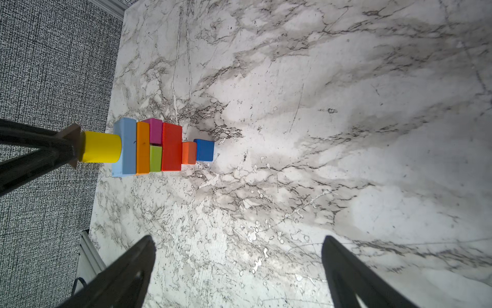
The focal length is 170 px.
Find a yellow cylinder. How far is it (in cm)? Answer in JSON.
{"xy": [101, 147], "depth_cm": 17.2}
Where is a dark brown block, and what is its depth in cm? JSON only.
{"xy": [75, 145], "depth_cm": 15.6}
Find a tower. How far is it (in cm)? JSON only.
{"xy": [149, 146], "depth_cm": 20.8}
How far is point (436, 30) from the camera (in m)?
0.139
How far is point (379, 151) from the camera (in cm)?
15.3
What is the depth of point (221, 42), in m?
0.283
